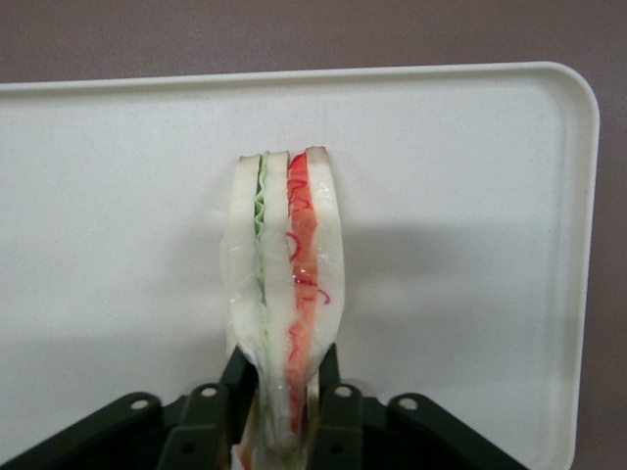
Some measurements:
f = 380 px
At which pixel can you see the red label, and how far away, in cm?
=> I don't see a red label.
Along the viewing direction, how far away is the tray at (470,196)? (in cm) Use a full sentence.
=> The distance from the camera to the tray at (470,196) is 21.3 centimetres.
Point (280,286) or point (129,199): which one is farther away from the camera? Use a full sentence.
=> In terms of distance to the camera, between point (280,286) and point (129,199) the larger belongs to point (129,199).
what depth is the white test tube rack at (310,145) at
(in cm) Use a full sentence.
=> I can't tell, because I don't see any white test tube rack.
Depth reading at point (476,25)? (in cm) Tell me briefly.
=> The camera depth at point (476,25) is 20.0 centimetres.
